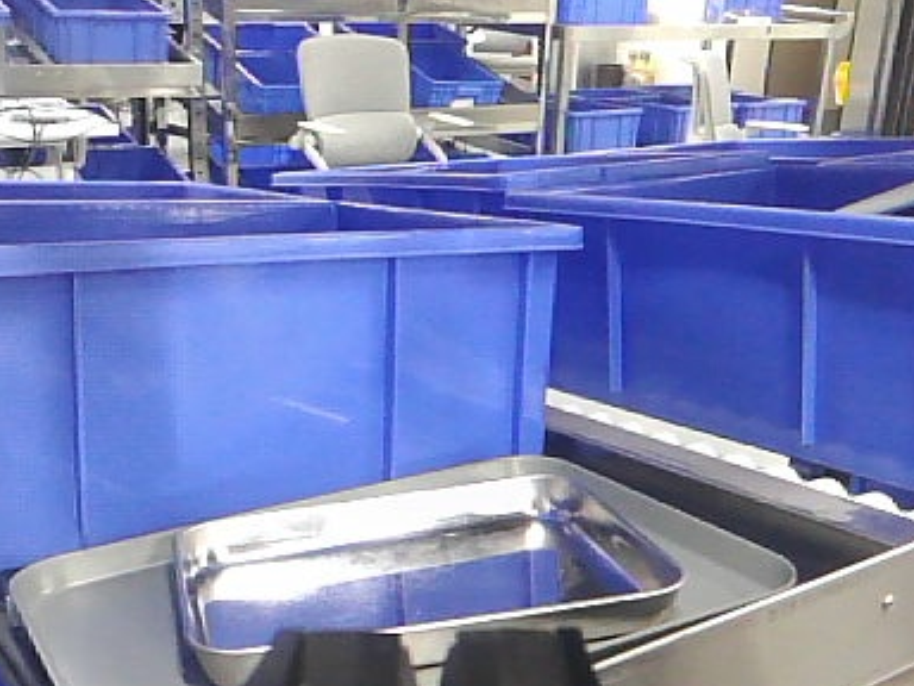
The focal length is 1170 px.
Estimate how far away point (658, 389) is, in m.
0.947
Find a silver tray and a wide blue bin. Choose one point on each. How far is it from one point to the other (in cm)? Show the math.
Silver tray: at (527, 549), depth: about 66.8 cm
Wide blue bin: at (167, 358), depth: about 66.6 cm
Gap across the image: about 23.1 cm
Depth gap = 66.8 - 66.6 = 0.2 cm
Distance = sqrt(gap across the image^2 + depth gap^2) = sqrt(23.1^2 + 0.2^2) = 23.1 cm
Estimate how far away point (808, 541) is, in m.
0.657
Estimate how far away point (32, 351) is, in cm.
62.4
